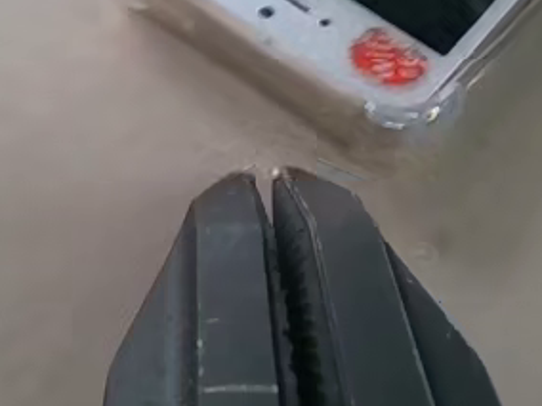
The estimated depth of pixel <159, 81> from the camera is 12 centimeters.
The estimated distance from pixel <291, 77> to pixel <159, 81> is 2 centimeters.
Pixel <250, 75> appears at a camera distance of 12 centimeters.
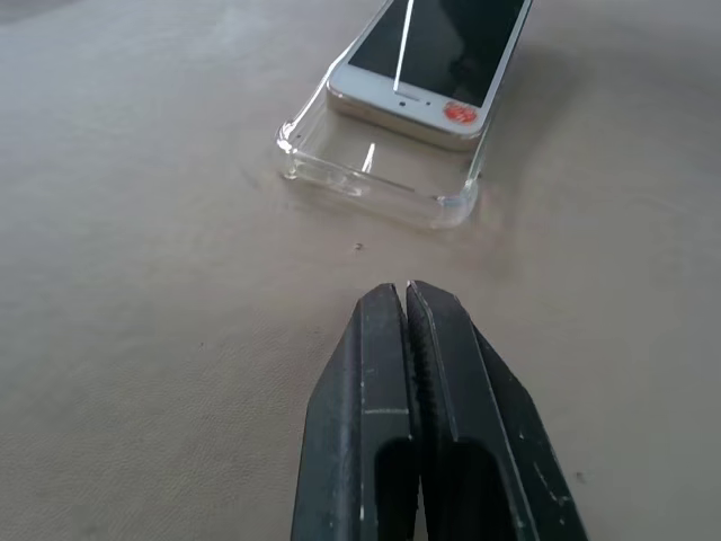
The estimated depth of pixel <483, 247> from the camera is 13 centimeters.
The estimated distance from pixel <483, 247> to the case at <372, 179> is 4 centimeters.
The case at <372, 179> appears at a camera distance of 13 centimeters.
